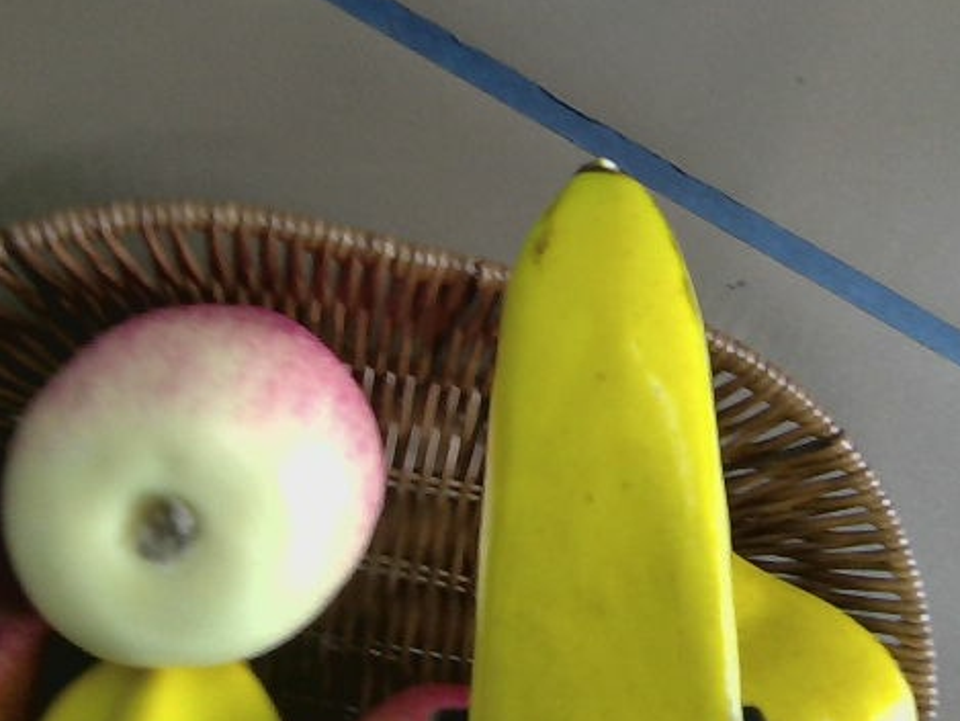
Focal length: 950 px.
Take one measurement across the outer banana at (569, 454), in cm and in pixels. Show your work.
Actual size ≈ 3.3 cm
Edges: (488, 454), (717, 454)
Apparent size = 717 - 488 = 229 px
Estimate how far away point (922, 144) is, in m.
0.30
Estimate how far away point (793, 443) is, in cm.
25.7
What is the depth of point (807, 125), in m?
0.29
